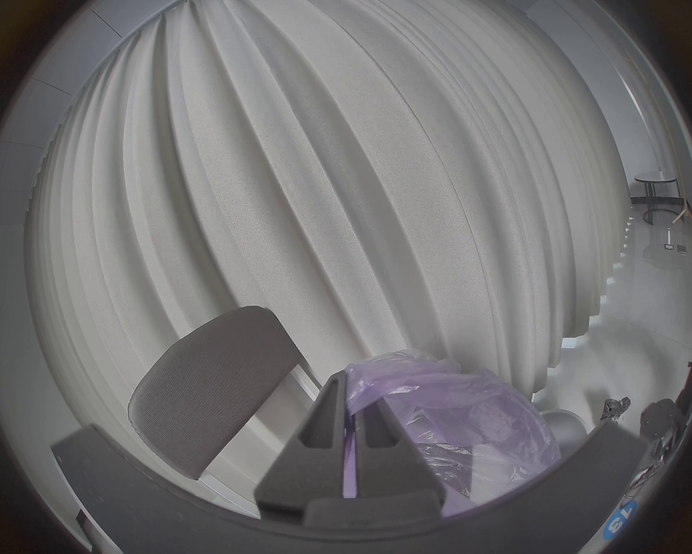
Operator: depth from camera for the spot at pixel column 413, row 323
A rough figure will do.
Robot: 39 cm.
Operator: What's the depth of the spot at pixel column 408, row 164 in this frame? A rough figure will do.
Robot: 35 cm.
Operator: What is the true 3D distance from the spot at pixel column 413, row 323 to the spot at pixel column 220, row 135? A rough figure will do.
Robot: 64 cm.
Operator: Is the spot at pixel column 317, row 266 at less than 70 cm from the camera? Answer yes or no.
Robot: Yes.
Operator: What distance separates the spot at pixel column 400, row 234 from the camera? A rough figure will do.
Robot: 42 cm.
